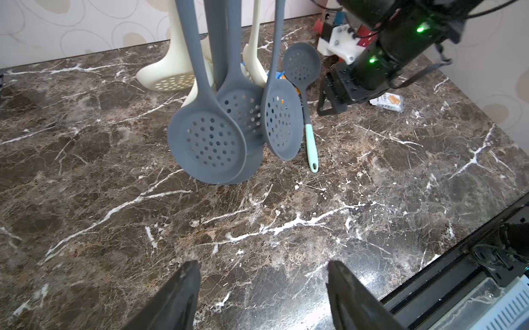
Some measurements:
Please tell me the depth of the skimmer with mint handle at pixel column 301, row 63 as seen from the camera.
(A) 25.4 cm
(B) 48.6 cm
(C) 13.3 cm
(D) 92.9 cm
(B) 48.6 cm

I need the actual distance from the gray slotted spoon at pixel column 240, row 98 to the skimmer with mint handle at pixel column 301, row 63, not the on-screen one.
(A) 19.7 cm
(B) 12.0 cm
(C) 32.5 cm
(C) 32.5 cm

